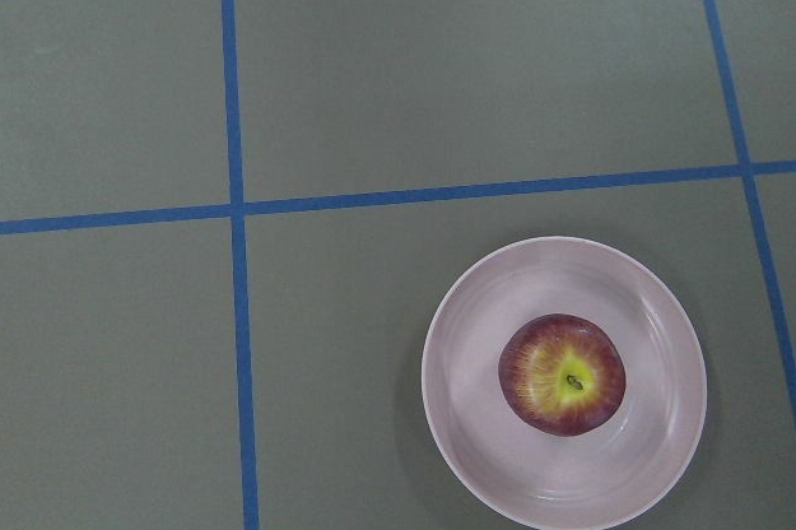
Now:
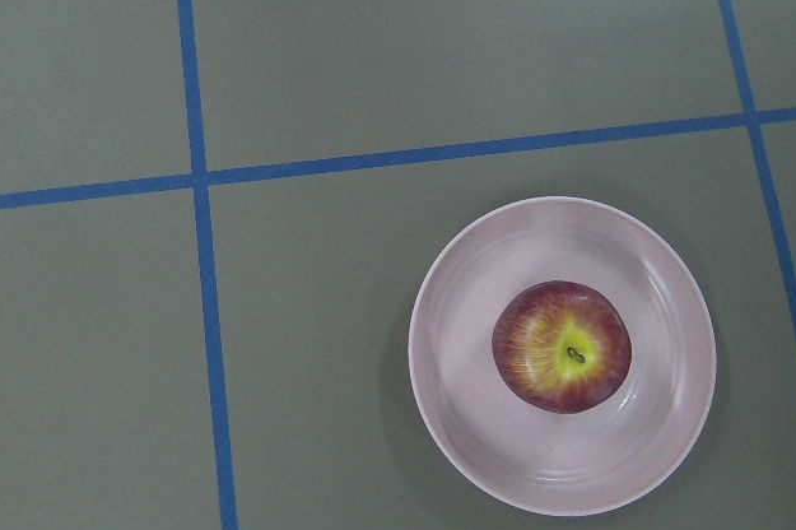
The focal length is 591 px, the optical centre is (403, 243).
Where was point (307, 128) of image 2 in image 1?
[336, 166]
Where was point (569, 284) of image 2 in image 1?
[570, 317]
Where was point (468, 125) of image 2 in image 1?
[482, 168]
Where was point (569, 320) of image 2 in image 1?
[569, 350]
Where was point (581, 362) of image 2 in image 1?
[579, 389]
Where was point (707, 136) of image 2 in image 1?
[703, 185]
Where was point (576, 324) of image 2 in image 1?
[575, 354]
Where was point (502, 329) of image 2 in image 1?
[508, 356]
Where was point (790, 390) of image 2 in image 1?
[777, 424]
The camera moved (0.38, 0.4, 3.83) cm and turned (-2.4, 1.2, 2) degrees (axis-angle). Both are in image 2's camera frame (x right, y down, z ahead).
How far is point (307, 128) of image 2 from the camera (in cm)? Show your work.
In image 1: (336, 166)
Lens distortion: small
Corrected for the turn = (336, 166) rotated by (2.4, -1.2, -2) degrees = (320, 143)
Shift in y = 143 - 128 = 15 px
Pixels from centre = 143 - 243 = -100 px
Depth = (focal length * move down - pixels from centre * move ahead) / shift = (591 * 0.4 - (-100) * 3.83) / 15 = (236.4 - (-383)) / 15 = 619.4 / 15 = 41.3 cm
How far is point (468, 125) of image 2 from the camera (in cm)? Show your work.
In image 1: (482, 168)
Lens distortion: small
Corrected for the turn = (482, 168) rotated by (2.4, -1.2, -2) degrees = (467, 140)
Shift in y = 140 - 125 = 15 px
Pixels from centre = 140 - 243 = -103 px
Depth = (focal length * move down - pixels from centre * move ahead) / shift = (591 * 0.4 - (-103) * 3.83) / 15 = (236.4 - (-394.49)) / 15 = 630.89 / 15 = 42.1 cm
